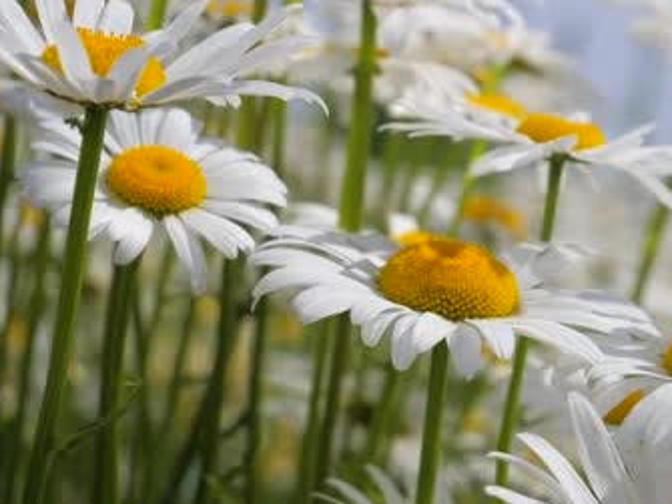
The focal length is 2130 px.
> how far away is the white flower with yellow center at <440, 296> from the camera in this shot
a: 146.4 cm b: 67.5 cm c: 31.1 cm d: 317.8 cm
c
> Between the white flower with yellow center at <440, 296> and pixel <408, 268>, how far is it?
0.8 cm.
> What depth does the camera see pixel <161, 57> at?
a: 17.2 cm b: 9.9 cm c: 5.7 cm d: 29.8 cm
d
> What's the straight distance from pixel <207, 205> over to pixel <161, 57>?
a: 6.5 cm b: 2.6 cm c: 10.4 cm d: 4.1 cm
d
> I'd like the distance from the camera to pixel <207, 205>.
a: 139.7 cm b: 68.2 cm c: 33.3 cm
c
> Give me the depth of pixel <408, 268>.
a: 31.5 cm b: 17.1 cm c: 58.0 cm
a
